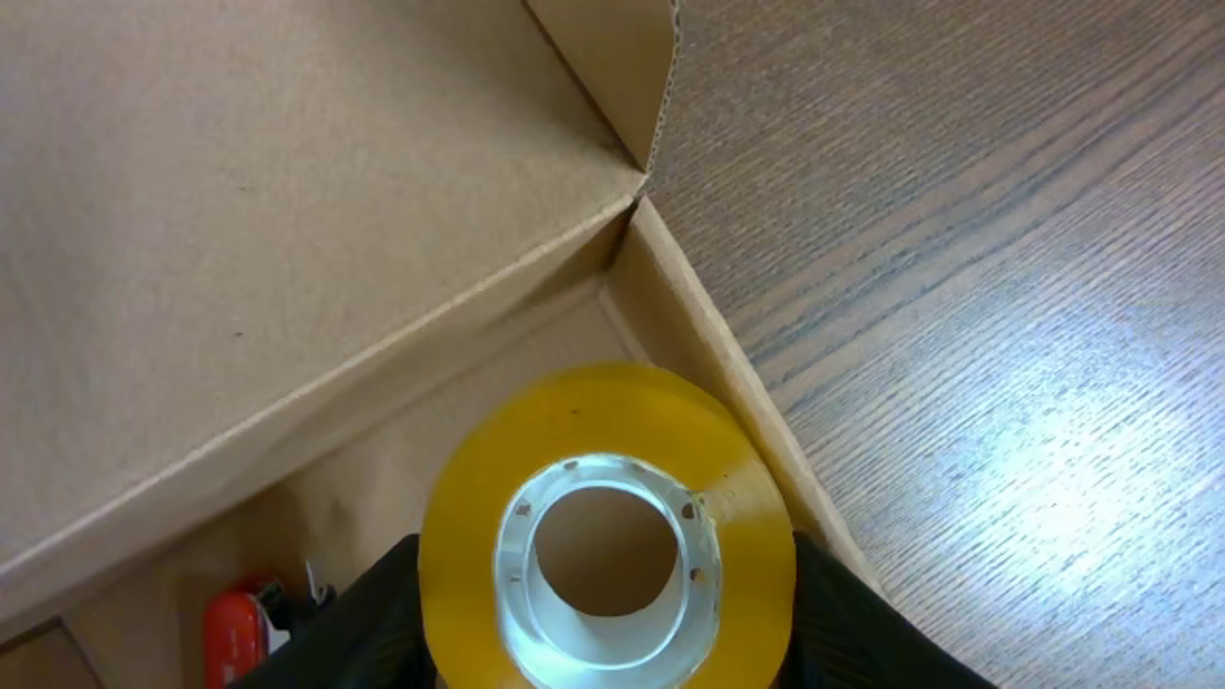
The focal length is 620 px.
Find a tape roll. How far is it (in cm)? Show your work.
Location: (605, 481)
Endpoints: (423, 526), (789, 526)
Apparent span = 789 - 423 = 366 px
Actual span ~ 4.8 cm
Distance = focal length * actual span / apparent span = 620 * 4.8 / 366 = 8.1 cm
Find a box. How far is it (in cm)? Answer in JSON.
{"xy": [334, 230], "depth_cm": 9.5}
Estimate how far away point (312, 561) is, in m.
0.186
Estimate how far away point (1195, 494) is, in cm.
20.5
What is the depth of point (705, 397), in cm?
8.7
